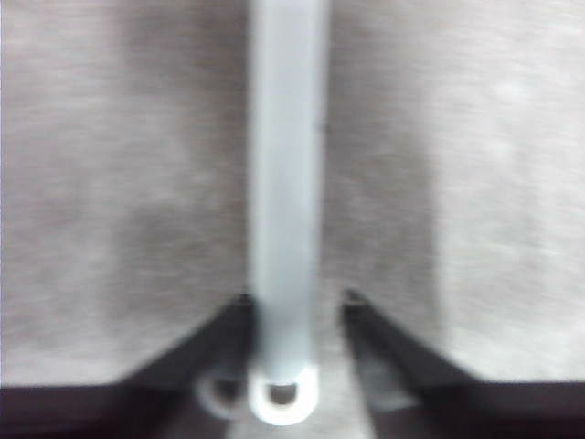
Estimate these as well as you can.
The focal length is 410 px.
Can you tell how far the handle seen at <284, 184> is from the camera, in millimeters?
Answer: 118 millimeters or so.
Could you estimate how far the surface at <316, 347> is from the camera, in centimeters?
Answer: 13.6 centimeters from the camera.
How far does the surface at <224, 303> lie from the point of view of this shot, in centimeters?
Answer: I'd estimate 13.2 centimeters.
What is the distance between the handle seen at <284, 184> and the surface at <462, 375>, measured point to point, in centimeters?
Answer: I get 6.5 centimeters.
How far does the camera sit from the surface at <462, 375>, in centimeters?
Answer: The surface at <462, 375> sits about 8.0 centimeters away.
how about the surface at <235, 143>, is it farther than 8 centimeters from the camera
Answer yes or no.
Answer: yes
